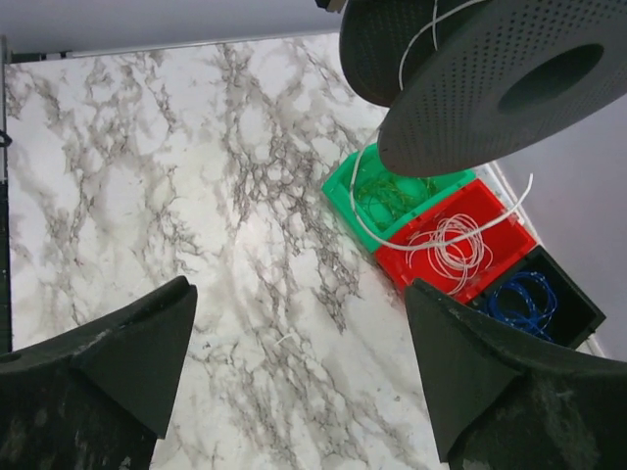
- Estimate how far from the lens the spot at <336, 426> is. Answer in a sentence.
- The camera sees the spot at <336, 426> at a depth of 45.4 centimetres.
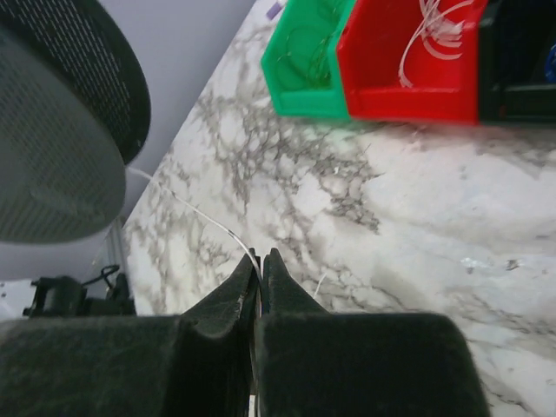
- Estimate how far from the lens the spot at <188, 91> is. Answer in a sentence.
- The camera sees the spot at <188, 91> at a depth of 74.6 centimetres.
